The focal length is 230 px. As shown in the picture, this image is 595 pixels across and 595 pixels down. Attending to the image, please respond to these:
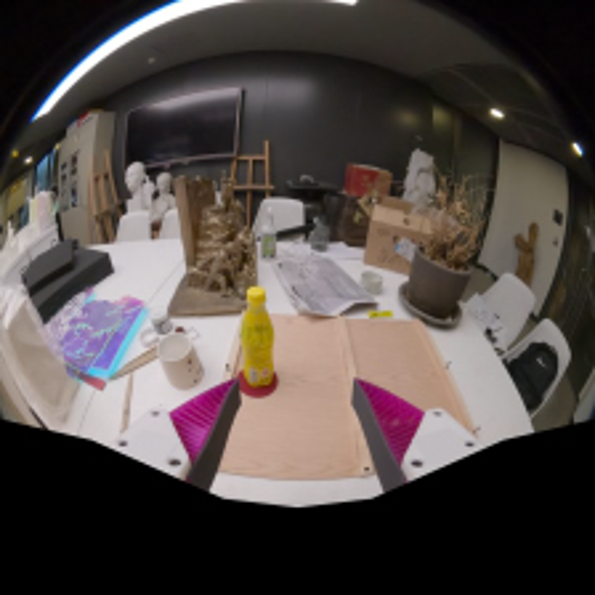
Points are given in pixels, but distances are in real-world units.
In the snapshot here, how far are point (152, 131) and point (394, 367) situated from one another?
305.4 cm

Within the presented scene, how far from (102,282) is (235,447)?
0.934m

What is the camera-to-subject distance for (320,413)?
429 millimetres

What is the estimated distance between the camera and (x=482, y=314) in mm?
1215

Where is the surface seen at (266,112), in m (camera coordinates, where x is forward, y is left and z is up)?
(1.882, 0.331, 1.971)

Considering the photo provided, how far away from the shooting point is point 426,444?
71 millimetres

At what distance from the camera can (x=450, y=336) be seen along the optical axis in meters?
0.652

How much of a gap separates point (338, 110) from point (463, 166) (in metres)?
2.006

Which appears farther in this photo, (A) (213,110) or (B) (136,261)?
(A) (213,110)

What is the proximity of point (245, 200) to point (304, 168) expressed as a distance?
0.737m

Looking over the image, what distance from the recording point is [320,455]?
349 millimetres

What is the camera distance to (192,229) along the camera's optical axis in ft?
2.161

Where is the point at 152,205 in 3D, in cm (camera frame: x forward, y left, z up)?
(206.5, 161.5, 101.2)

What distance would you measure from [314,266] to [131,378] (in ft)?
2.547

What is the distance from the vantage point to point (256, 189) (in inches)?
92.24

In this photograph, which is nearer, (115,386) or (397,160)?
(115,386)

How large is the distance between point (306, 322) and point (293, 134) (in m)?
2.282

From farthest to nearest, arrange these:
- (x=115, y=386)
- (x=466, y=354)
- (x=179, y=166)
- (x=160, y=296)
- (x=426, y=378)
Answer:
(x=179, y=166)
(x=160, y=296)
(x=466, y=354)
(x=426, y=378)
(x=115, y=386)

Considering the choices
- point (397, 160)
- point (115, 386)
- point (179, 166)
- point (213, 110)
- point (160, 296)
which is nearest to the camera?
point (115, 386)

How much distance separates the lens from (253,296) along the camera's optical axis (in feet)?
1.178

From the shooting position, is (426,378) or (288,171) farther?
(288,171)

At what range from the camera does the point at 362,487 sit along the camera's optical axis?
28.9 cm

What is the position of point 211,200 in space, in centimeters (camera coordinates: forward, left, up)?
(87.0, 36.4, 40.5)
